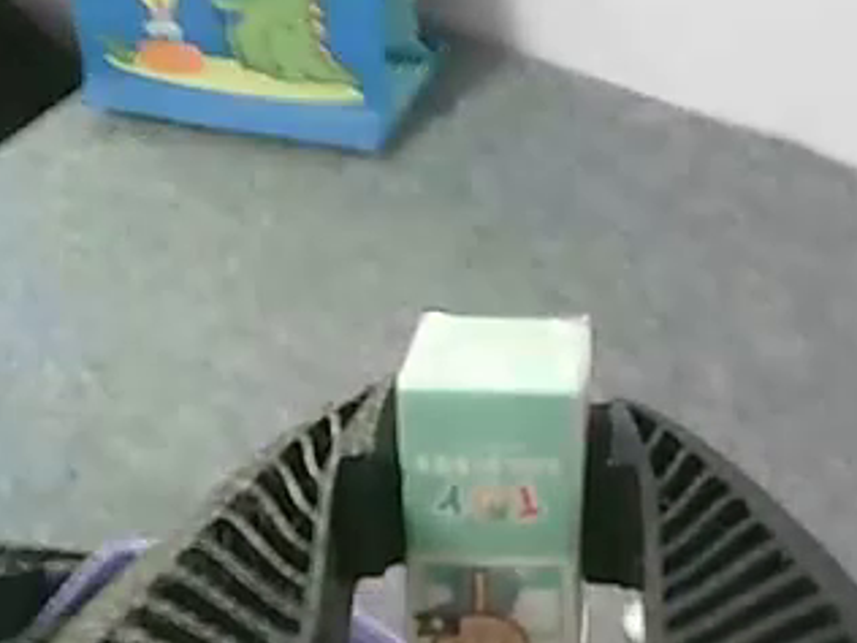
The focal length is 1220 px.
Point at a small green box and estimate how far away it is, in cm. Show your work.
Location: (492, 481)
Endpoints: (408, 593), (579, 598)
Size in pixels = √((579 - 408)² + (598 - 593)²) = 171 px
True size ≈ 1.8 cm
Depth = focal length · true size / size in pixels = 1220 · 1.8 / 171 = 12.8 cm
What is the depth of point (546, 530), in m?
0.13
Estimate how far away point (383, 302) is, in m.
0.57
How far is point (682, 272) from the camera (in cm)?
56.3
